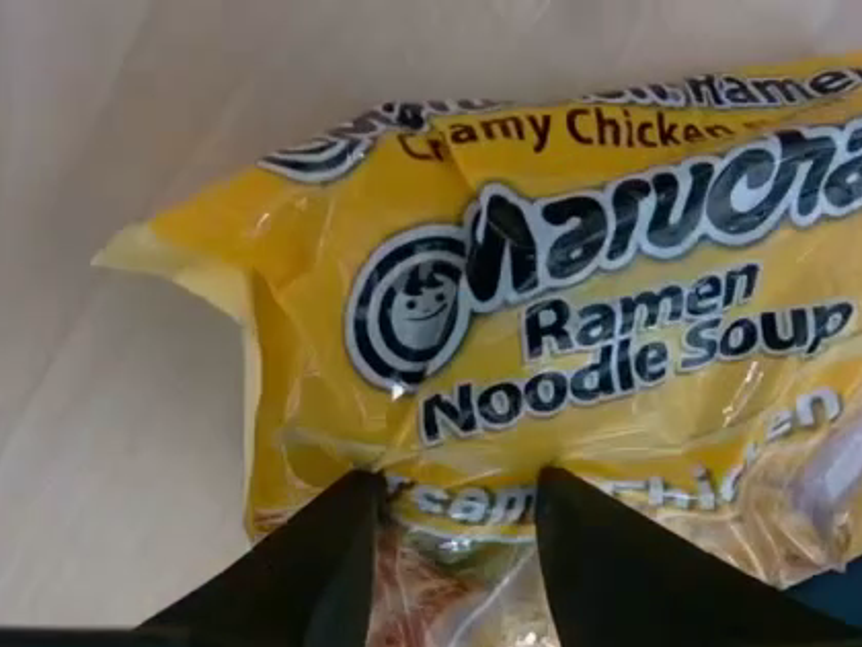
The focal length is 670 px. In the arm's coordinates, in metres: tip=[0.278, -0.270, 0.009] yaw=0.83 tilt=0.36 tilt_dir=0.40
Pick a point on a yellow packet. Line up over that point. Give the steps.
Yellow packet: at (592, 350)
Going straight down, the gripper lands at: (452, 492)
Offset right in the picture ≈ 0.017 m
Offset up in the picture ≈ 0.027 m
Picture right, in the arm's axes = (cos(yaw), sin(yaw)) = (cos(0.83), sin(0.83)) = (0.675, 0.738)
Picture up, in the arm's axes = (-sin(yaw), cos(yaw)) = (-0.738, 0.675)
Move = offset right * picture right + offset up * picture up = 0.017 * (0.675, 0.738) + 0.027 * (-0.738, 0.675) = (-0.008, 0.031) m
New position = tip + move = (0.278, -0.270) + (-0.008, 0.031) = (0.270, -0.239) m
Distance to move = sqrt((-0.008)^2 + 0.031^2) = 0.032 m
Lined up before moving (within 0.02 m)? 0.032 >= 0.02, so no
